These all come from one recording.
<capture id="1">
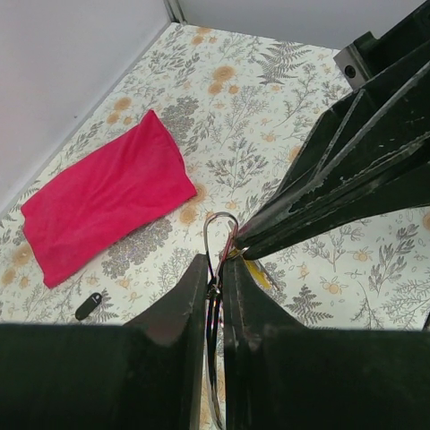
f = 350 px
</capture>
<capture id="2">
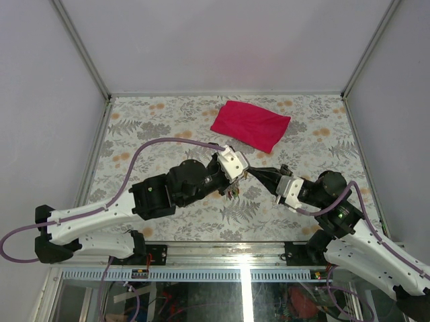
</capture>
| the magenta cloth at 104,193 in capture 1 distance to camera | 60cm |
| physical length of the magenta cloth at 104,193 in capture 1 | 30cm |
